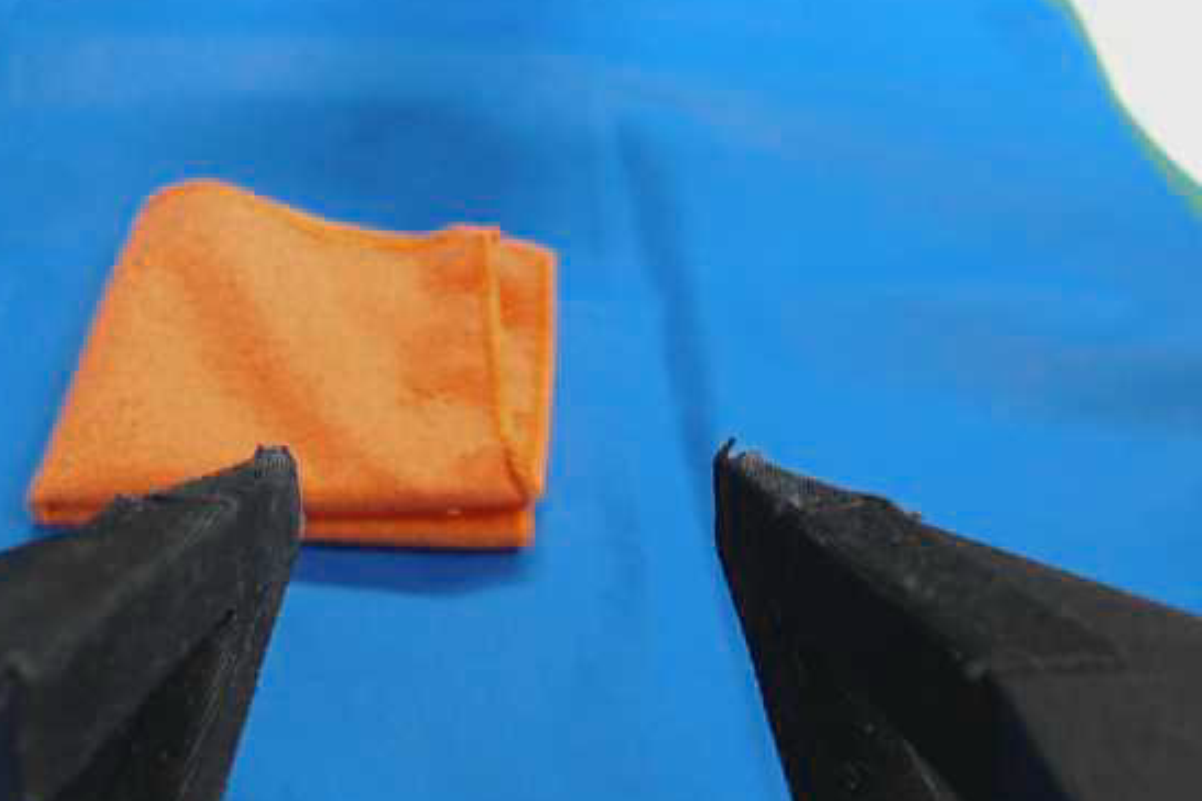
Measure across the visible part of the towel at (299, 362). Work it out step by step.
Physical size ≈ 15.0 cm
Opposite edges: (84, 349), (551, 379)
Size in pixels = √((551 − 84)² + (379 − 349)²) = 468 px
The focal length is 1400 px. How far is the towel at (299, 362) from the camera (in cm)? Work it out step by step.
Depth = focal length × physical size ÷ size in pixels = 1400 × 15.0 ÷ 468 = 44.9 cm
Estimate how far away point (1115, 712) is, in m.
0.090
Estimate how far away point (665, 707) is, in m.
0.376
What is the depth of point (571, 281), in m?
0.516
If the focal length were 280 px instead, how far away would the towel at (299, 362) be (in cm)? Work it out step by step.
Depth = focal length × physical size ÷ size in pixels = 280 × 15.0 ÷ 468 = 9.0 cm
